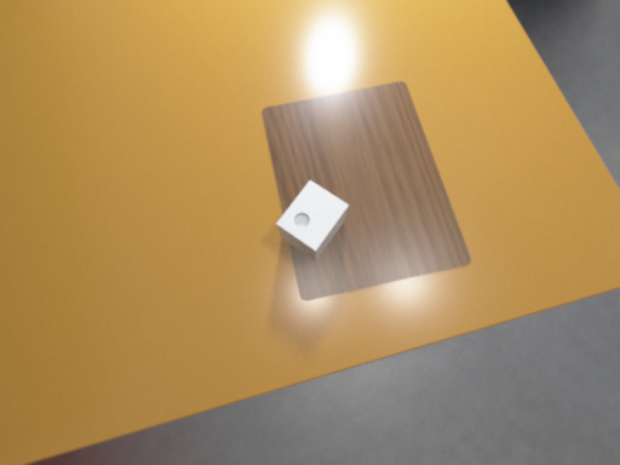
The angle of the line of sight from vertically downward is 16°.
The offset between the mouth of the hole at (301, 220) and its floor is 0.7 cm.
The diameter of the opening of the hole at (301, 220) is 1.8 cm.
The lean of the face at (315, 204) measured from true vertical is 90°.
